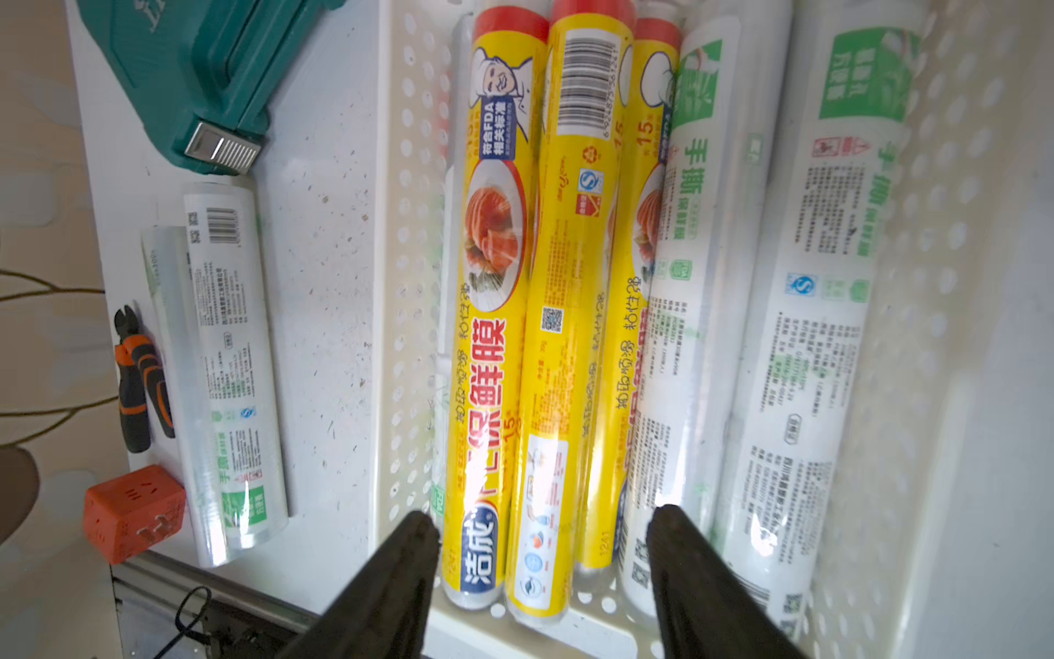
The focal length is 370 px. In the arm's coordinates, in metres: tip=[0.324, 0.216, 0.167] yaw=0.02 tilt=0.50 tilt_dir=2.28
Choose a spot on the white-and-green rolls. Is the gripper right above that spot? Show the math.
White-and-green rolls: pixel (797, 285)
Spot straight below the gripper: (604, 402)
Gap right in the picture: about 0.087 m
Gap up in the picture: about 0.061 m
Picture right, in the arm's axes = (cos(yaw), sin(yaw)) = (cos(0.02), sin(0.02)) = (1.000, 0.020)
Picture up, in the arm's axes = (-sin(yaw), cos(yaw)) = (-0.020, 1.000)
Move = gap right * picture right + gap up * picture up = 0.087 * (1.000, 0.020) + 0.061 * (-0.020, 1.000) = (0.086, 0.063) m
Target = tip + move = (0.324, 0.216) + (0.086, 0.063) = (0.410, 0.279) m
Length of the move = sqrt(0.086^2 + 0.063^2) = 0.107 m
Lined up (within 0.02 m)? 0.107 >= 0.02, so no
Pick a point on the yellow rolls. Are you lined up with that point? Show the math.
Yellow rolls: pixel (491, 285)
Spot straight below the gripper: (604, 402)
Gap right in the picture: about -0.053 m
Gap up in the picture: about 0.061 m
Picture right, in the arm's axes = (cos(yaw), sin(yaw)) = (cos(0.02), sin(0.02)) = (1.000, 0.020)
Picture up, in the arm's axes = (-sin(yaw), cos(yaw)) = (-0.020, 1.000)
Move = gap right * picture right + gap up * picture up = -0.053 * (1.000, 0.020) + 0.061 * (-0.020, 1.000) = (-0.054, 0.060) m
Target = tip + move = (0.324, 0.216) + (-0.054, 0.060) = (0.270, 0.276) m
Length of the move = sqrt((-0.054)^2 + 0.060^2) = 0.081 m
Lined up (within 0.02 m)? 0.081 >= 0.02, so no
